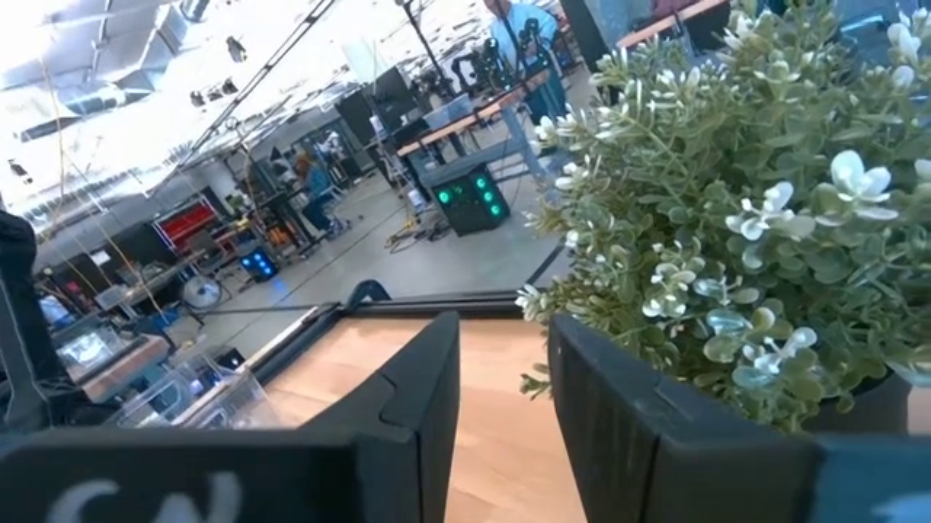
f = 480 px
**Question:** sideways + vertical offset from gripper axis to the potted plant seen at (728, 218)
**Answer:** Right 65 mm, up 19 mm

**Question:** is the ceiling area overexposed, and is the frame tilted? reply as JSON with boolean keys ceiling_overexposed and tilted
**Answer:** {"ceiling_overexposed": true, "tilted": true}

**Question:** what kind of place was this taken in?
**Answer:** It looks like a large indoor workshop or lab with workbenches and equipment.

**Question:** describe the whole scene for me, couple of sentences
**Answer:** Two dark gripper fingers reach in from the bottom over a light brown tabletop with a black edge, and a leafy green plant with whitish tips in a dark pot fills the right side. Behind it is a big workshop space with benches, monitors, dark boxes with green and blue lights, and a couple of people in the background.

